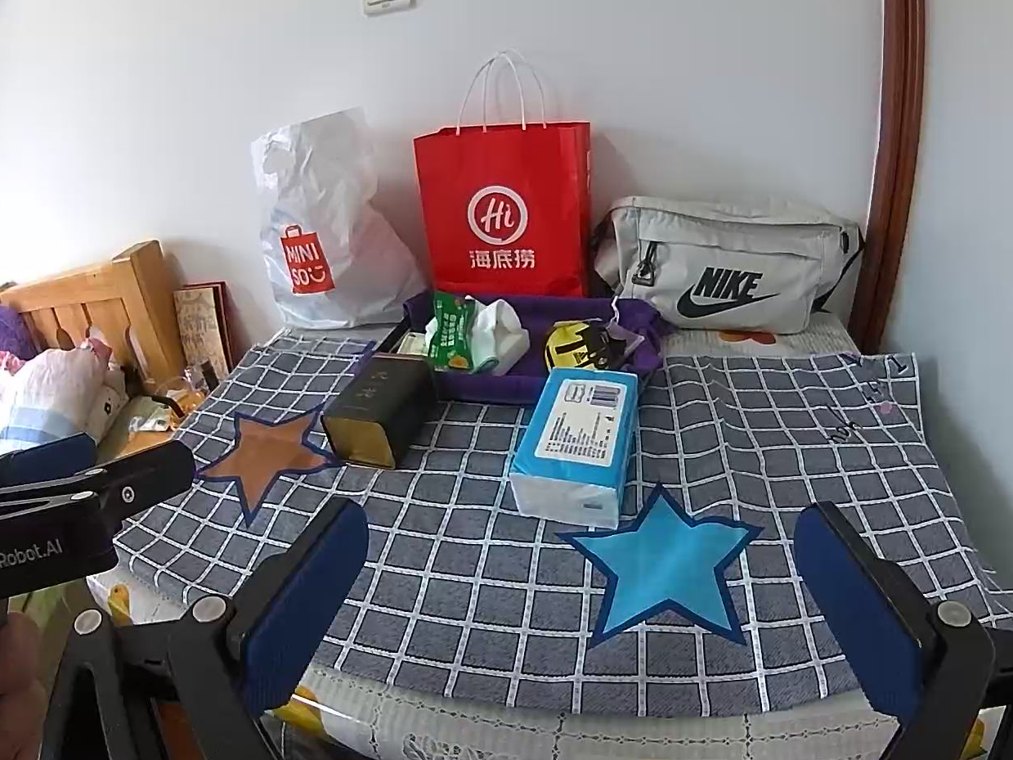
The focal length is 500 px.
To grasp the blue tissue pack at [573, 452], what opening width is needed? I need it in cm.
about 9.4 cm
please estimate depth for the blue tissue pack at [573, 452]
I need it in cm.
about 41.3 cm
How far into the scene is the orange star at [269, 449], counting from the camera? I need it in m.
about 0.481 m
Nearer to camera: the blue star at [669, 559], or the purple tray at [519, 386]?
the blue star
